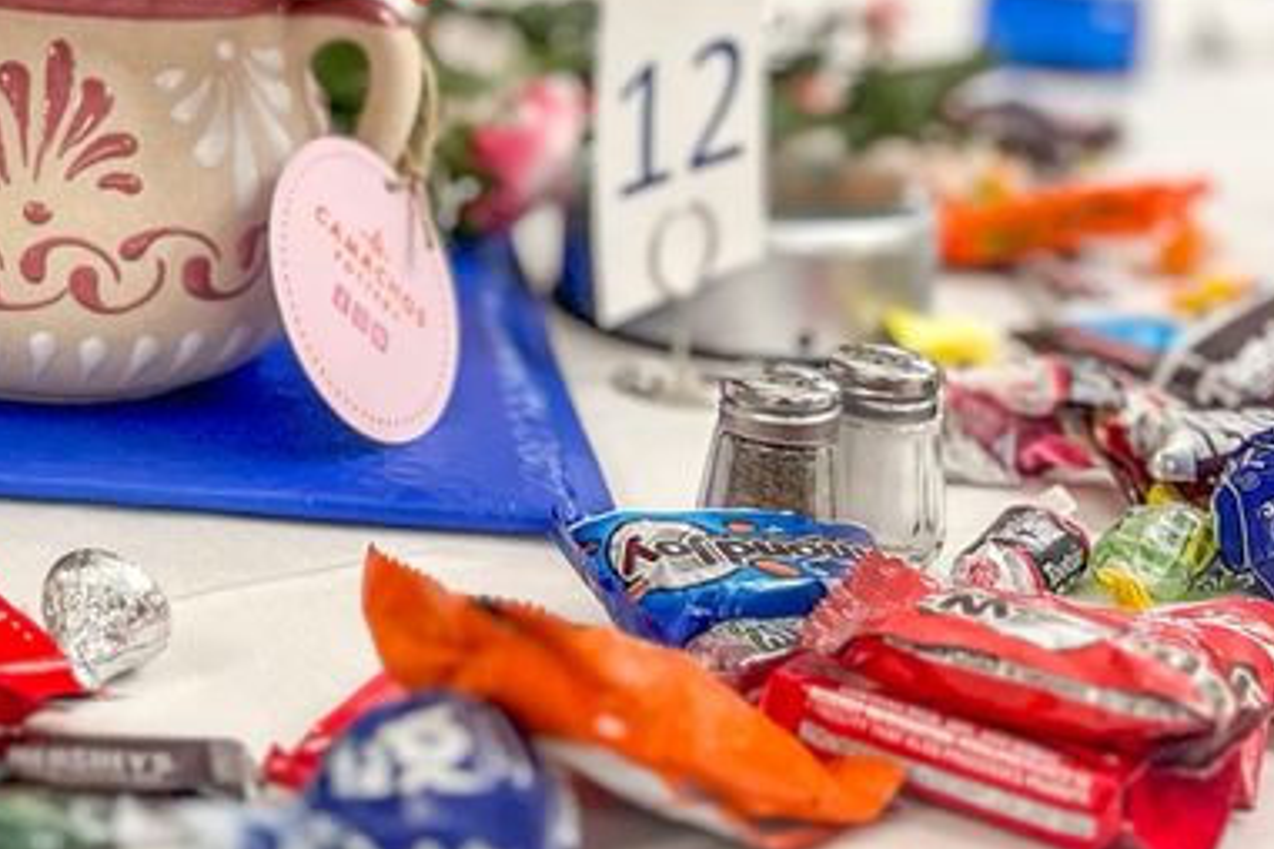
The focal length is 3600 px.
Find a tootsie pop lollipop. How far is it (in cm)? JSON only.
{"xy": [352, 847], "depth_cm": 50.2}
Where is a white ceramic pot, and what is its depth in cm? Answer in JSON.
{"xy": [65, 165], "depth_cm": 66.9}
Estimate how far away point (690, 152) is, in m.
0.76
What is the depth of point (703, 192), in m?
0.77
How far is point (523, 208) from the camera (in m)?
0.85
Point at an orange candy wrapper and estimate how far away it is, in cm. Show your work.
Pixel: (626, 713)
Edge pixels: (366, 593), (874, 820)
Size in pixels = sqrt((874 - 366)^2 + (820 - 593)^2) = 556 px
Actual size ≈ 8.2 cm
Distance = focal length * actual size / size in pixels = 3600 * 8.2 / 556 = 53.1 cm
